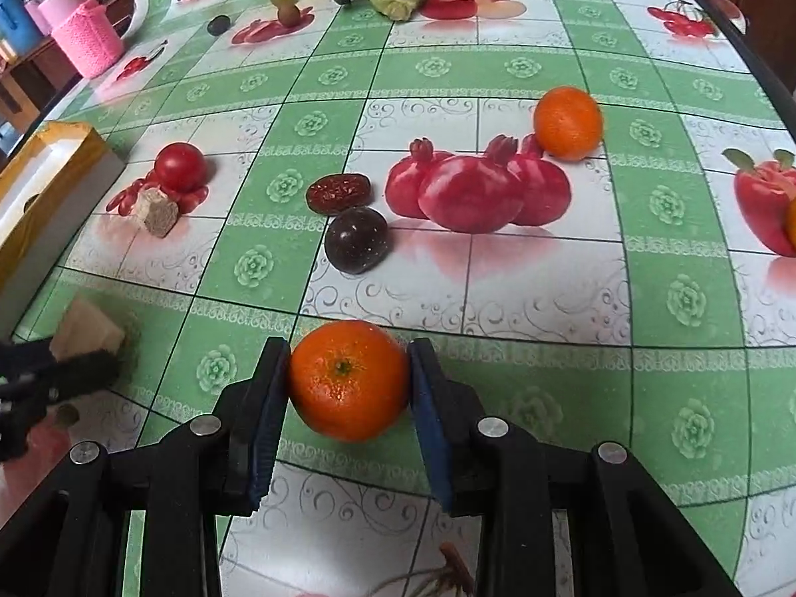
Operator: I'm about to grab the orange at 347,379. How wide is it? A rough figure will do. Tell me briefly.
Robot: The width of the orange at 347,379 is 3 cm.
